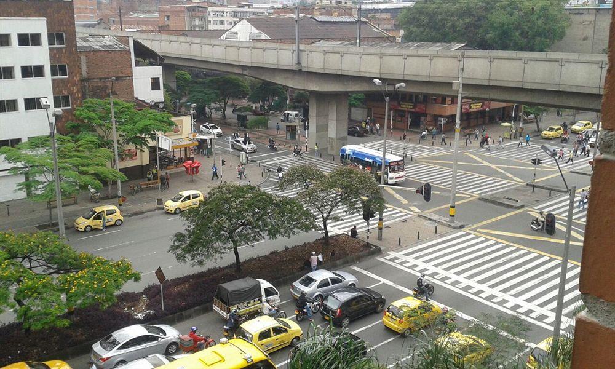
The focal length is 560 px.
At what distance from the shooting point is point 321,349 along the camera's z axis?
374 inches

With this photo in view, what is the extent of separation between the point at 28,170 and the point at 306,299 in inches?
835

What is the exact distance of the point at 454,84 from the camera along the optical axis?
107ft

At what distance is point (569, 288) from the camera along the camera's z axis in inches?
1102

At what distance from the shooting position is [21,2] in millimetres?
41812

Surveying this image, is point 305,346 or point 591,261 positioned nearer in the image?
point 591,261

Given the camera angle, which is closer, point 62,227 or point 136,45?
point 62,227

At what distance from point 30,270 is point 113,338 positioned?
12.3ft

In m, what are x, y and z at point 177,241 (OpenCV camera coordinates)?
(-6.03, 2.64, 25.83)

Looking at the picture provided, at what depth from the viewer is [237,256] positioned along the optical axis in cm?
2667

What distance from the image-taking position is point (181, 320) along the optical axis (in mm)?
23859

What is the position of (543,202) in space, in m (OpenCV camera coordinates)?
(18.01, 1.33, 42.41)

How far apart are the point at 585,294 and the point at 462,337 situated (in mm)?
12777

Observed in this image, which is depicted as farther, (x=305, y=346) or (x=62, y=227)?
(x=62, y=227)

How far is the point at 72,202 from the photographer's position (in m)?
40.6

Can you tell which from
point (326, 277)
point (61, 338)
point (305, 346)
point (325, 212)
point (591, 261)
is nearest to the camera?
point (591, 261)

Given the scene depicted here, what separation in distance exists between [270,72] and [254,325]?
40833mm

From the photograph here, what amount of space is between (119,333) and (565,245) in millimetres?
16265

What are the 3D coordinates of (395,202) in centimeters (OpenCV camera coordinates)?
(662, 132, 4209)

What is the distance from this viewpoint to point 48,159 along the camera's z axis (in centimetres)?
3488

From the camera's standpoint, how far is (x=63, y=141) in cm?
3866

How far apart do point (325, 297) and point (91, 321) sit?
9561mm

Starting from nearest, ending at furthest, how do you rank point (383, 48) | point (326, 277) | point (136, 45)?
point (326, 277), point (383, 48), point (136, 45)
